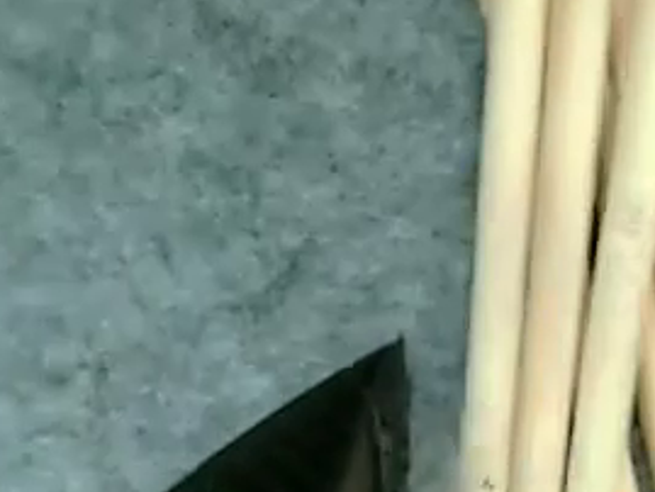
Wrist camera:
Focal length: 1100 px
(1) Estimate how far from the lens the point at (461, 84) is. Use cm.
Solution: 7.5
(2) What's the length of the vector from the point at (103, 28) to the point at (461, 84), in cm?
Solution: 2.5
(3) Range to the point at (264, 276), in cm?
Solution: 8.4
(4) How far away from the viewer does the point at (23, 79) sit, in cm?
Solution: 8.1
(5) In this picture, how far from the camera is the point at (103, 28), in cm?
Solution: 7.8
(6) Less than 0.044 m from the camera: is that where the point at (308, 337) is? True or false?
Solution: false
